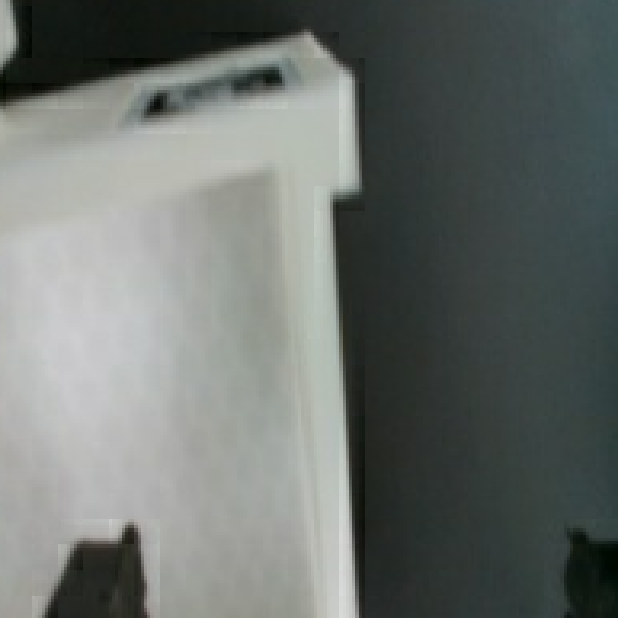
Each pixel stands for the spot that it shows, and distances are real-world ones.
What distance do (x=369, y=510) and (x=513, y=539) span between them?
40 millimetres

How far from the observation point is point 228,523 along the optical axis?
0.389 feet

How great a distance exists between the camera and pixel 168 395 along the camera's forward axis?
11.0cm

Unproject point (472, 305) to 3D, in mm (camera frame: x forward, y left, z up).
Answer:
(118, -38, 0)

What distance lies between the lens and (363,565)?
0.420ft

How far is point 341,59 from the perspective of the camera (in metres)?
0.103

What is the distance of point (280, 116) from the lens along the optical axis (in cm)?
6.1

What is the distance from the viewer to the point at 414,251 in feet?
0.373

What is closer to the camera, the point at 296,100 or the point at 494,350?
the point at 296,100

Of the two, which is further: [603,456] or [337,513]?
[603,456]

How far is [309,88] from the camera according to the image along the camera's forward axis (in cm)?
6.3

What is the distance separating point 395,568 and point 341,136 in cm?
8.5

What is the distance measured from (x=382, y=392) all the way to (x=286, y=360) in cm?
2.4

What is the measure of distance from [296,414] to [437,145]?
46 mm

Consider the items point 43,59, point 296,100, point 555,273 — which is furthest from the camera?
point 555,273

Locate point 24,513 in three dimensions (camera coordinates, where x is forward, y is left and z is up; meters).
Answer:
(0.111, 0.062, -0.025)

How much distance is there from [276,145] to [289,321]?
0.051 metres

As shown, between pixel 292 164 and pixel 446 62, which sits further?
pixel 446 62

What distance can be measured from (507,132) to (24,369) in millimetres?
106

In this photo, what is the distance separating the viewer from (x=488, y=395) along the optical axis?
123mm

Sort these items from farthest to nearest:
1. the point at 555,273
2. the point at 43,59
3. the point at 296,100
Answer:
the point at 555,273 > the point at 43,59 > the point at 296,100

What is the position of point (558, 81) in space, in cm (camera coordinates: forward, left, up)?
(11.0, -5.5, 2.8)

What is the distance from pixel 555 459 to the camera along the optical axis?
129 mm
